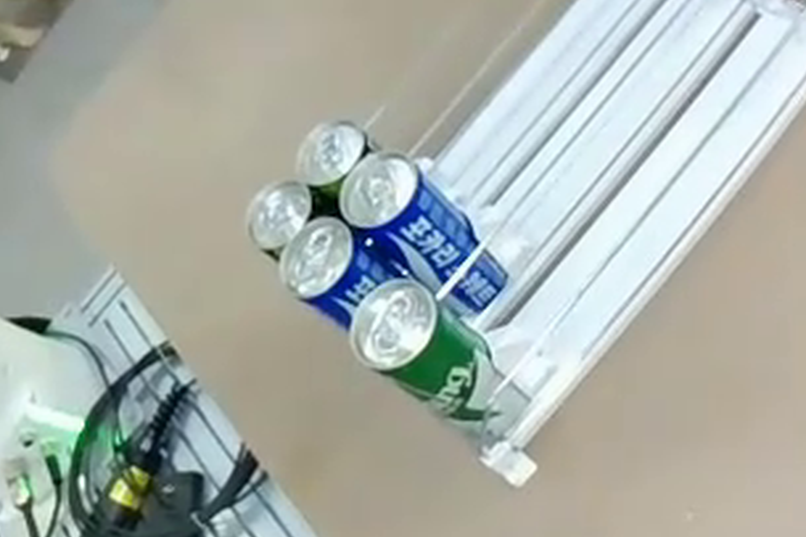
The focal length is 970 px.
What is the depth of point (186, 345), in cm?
80.6
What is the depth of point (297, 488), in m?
0.681
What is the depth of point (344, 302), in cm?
56.6
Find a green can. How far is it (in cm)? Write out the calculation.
Pixel: (408, 339)
Opposite edges: (405, 387), (453, 315)
Apparent size = √((453 - 405)² + (387 - 315)²) = 87 px
Physical size ≈ 4.7 cm
Distance = focal length × physical size / apparent size = 970 × 4.7 / 87 = 52.4 cm
